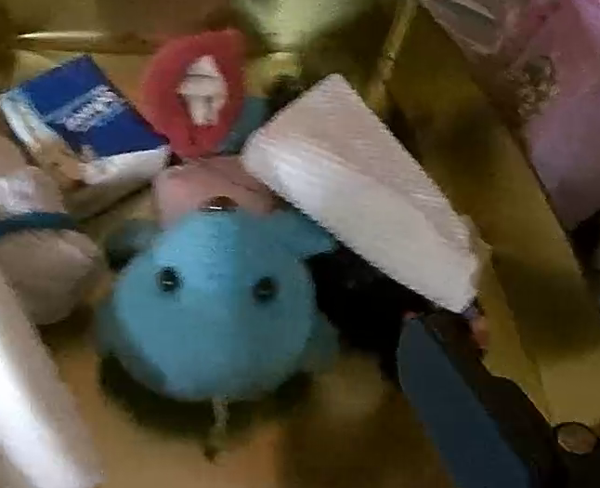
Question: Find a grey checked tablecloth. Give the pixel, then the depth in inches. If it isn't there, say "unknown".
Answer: unknown

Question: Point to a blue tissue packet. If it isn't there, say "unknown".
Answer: 80,119

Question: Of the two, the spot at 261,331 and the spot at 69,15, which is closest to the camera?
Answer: spot at 261,331

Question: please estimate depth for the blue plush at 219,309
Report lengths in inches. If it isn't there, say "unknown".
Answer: 7.3

